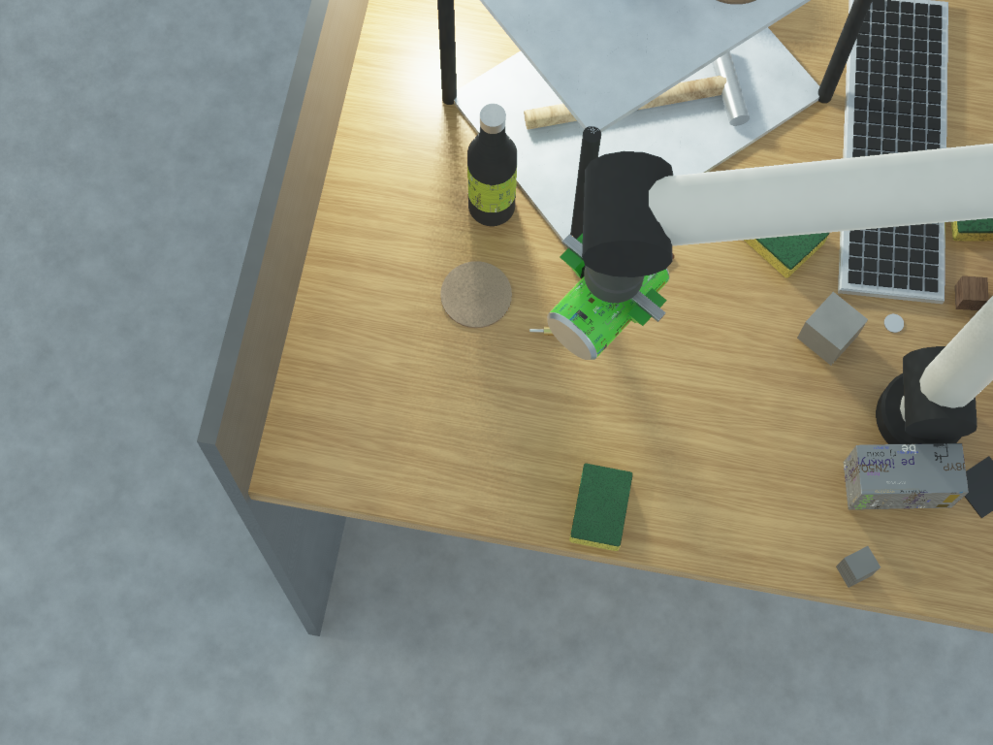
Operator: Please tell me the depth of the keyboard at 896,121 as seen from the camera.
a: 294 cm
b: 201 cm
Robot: b: 201 cm
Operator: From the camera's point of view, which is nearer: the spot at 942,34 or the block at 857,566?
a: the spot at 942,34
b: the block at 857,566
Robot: b: the block at 857,566
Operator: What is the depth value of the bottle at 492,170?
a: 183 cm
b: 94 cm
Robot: a: 183 cm
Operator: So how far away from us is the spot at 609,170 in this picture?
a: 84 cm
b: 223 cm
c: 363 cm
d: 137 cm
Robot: d: 137 cm
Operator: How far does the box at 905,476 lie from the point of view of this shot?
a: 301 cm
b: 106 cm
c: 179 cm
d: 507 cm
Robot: c: 179 cm
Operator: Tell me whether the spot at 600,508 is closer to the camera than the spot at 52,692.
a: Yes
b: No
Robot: a: Yes
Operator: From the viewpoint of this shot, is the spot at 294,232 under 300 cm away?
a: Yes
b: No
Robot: a: Yes
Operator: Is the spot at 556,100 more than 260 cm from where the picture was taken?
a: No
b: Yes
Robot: a: No
